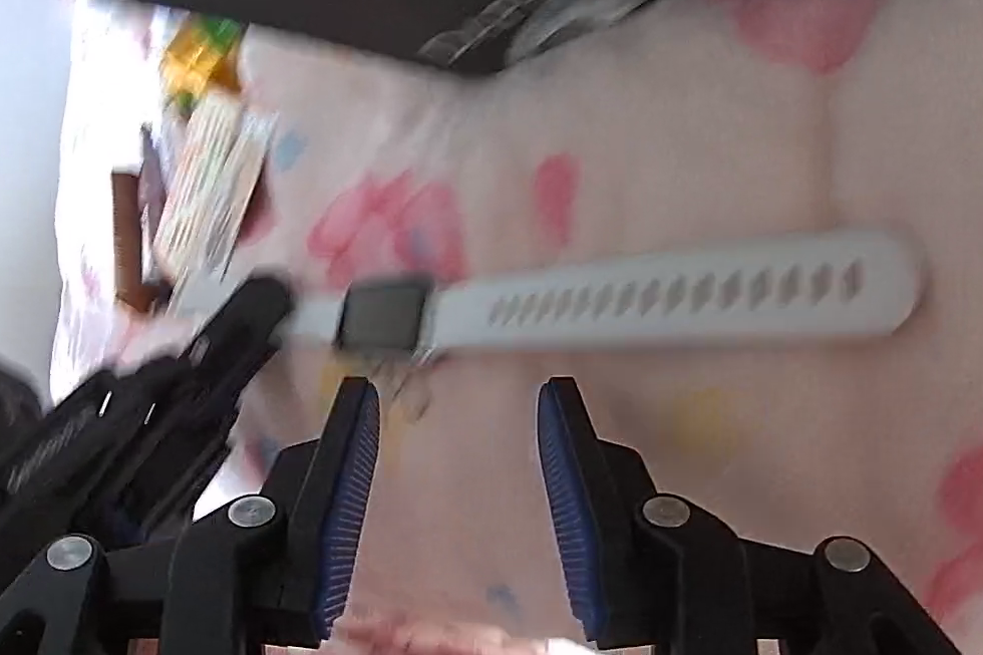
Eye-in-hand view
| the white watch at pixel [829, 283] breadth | 0.6in. |
